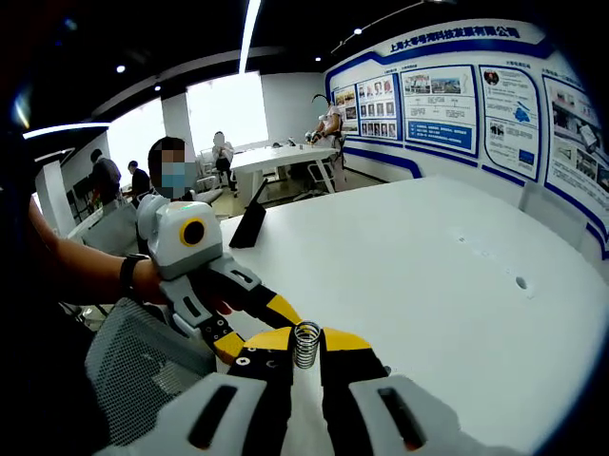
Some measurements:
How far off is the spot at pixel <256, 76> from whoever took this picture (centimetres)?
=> Roughly 321cm from the viewpoint.
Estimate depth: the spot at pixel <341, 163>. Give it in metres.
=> 2.52m.
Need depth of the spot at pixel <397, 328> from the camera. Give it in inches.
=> Looks like 10in.
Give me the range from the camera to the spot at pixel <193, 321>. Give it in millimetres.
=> It's 132mm away.
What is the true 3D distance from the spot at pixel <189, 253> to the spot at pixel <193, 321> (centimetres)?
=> Estimated: 7cm.
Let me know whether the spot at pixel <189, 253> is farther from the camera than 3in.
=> yep
